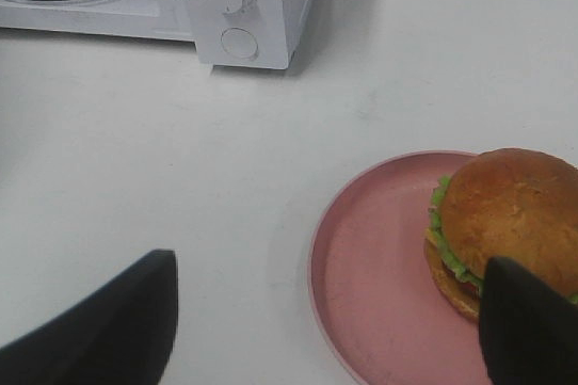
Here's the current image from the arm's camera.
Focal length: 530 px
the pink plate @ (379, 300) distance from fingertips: 26.9 cm
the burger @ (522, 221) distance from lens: 30.7 cm
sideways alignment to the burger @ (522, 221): 11.1 cm right
